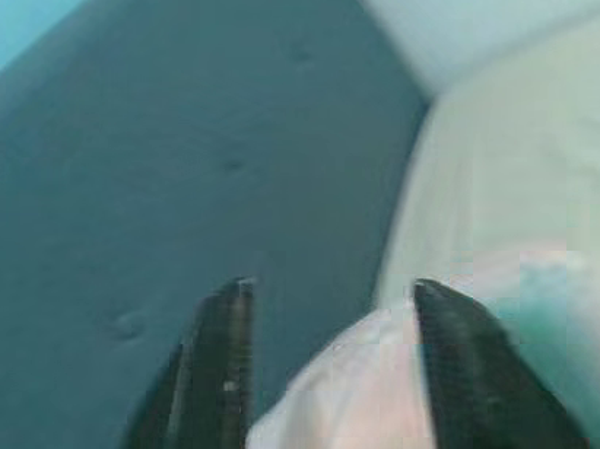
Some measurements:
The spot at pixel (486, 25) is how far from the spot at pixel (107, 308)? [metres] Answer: Straight line: 0.688 metres.
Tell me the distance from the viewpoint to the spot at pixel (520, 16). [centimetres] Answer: Roughly 86.9 centimetres from the viewpoint.
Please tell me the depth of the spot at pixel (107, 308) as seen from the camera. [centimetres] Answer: It's roughly 52.0 centimetres from the lens.
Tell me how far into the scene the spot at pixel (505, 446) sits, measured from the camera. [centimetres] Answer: Estimated at 7.2 centimetres.
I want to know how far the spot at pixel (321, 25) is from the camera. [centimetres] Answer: 88.7 centimetres from the camera.
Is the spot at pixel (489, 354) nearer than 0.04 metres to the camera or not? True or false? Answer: False.
